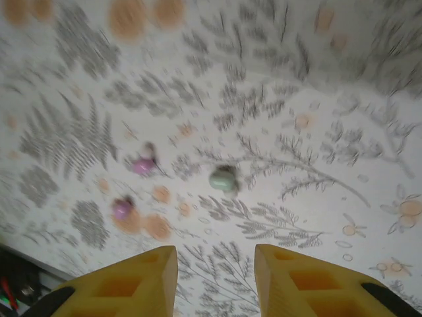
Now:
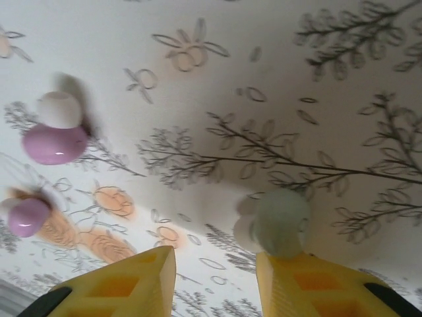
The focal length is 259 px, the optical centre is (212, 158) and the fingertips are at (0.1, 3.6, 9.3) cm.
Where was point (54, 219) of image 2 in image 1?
[131, 214]
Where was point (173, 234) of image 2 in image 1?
[186, 206]
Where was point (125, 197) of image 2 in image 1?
[166, 191]
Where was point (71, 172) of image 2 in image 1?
[144, 183]
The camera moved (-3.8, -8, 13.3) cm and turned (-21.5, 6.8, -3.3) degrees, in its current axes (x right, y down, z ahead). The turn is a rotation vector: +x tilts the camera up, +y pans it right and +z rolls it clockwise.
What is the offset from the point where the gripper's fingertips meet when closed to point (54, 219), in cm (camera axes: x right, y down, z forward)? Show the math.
Match in image 1: (131, 214)
Lens distortion: small
Corrected for the turn = (131, 214) rotated by (21.5, -6.8, 3.3) degrees = (96, 110)
Parallax in y = 110 - 219 = -109 px
Pixels from centre = 110 - 158 = -48 px
Depth = (focal length * move down - pixels from centre * move ahead) / parallax = (259 * (-8) - (-48) * 13.3) / (-109) = (-2072 - (-638.4)) / (-109) = -1433.6 / (-109) = 13.2 cm
Right of the camera = (x - centre x) * depth / focal length = (54 - 212) * 13.2 / 259 = -8.1 cm
Down from the camera = (y - centre y) * depth / focal length = (219 - 158) * 13.2 / 259 = 3.1 cm
From the fingertips = (right, down, depth) - fingertips = (-8.1, 3.1, 13.2) - (0.1, 3.6, 9.3) = (-8.2, -0.5, 3.9) cm
Is that point where the fingertips would close? no
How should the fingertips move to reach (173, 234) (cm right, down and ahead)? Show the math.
Match in image 1: (186, 206)
Lens distortion: small
Corrected for the turn = (186, 206) rotated by (21.5, -6.8, 3.3) degrees = (154, 105)
Parallax in y = 105 - 234 = -129 px
Pixels from centre = 105 - 158 = -53 px
Depth = (focal length * move down - pixels from centre * move ahead) / parallax = (259 * (-8) - (-53) * 13.3) / (-129) = (-2072 - (-704.9)) / (-129) = -1367.1 / (-129) = 10.6 cm
Right of the camera = (x - centre x) * depth / focal length = (173 - 212) * 10.6 / 259 = -1.6 cm
Down from the camera = (y - centre y) * depth / focal length = (234 - 158) * 10.6 / 259 = 3.1 cm
From the fingertips = (right, down, depth) - fingertips = (-1.6, 3.1, 10.6) - (0.1, 3.6, 9.3) = (-1.7, -0.5, 1.3) cm
Is that point where the fingertips would close? maybe
